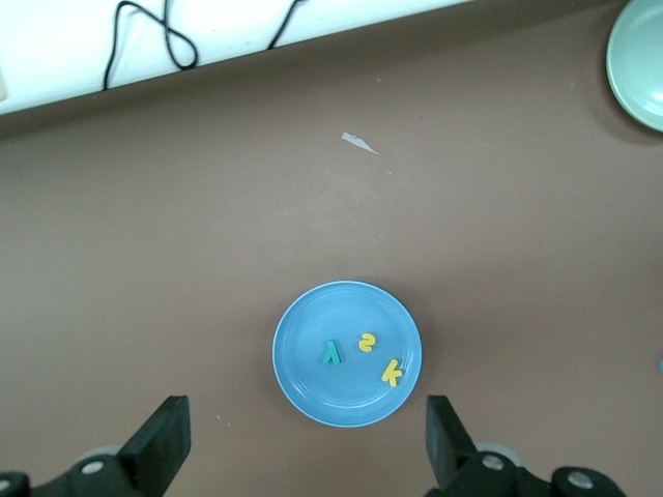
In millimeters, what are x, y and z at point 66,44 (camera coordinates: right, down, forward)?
(-324, -253, 482)

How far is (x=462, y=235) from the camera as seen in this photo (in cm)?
54.8

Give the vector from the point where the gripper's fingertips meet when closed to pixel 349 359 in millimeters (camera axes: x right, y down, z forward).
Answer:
(31, 84, 387)

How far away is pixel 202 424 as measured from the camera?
0.569 metres

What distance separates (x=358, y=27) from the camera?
0.543 meters

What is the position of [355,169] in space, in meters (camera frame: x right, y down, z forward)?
(0.029, -0.115, 0.550)

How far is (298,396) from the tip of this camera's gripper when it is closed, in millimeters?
403

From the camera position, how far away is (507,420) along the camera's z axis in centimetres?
55.3

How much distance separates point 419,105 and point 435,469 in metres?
0.499

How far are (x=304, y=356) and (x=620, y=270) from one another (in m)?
0.447

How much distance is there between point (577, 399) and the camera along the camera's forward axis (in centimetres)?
54.9

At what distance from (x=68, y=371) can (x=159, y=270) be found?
0.199 metres

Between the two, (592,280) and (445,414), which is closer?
(445,414)

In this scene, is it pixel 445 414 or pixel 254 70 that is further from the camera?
pixel 254 70

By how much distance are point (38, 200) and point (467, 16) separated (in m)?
0.650

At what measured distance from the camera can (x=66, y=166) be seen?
22.20 inches

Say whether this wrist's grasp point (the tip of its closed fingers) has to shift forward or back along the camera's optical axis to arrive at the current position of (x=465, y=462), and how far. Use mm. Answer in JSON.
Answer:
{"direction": "back", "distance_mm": 54}

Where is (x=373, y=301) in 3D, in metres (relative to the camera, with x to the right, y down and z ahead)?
(0.052, 0.066, 0.546)

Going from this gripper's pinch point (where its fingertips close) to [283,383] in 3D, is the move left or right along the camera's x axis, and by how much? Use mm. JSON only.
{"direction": "left", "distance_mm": 59}

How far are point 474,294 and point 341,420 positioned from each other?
9.85 inches

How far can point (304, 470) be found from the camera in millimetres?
566

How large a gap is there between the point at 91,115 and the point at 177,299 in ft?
0.940

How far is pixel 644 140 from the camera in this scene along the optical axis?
53.5 centimetres

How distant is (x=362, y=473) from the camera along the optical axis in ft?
1.846

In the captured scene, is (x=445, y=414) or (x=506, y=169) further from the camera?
(x=506, y=169)
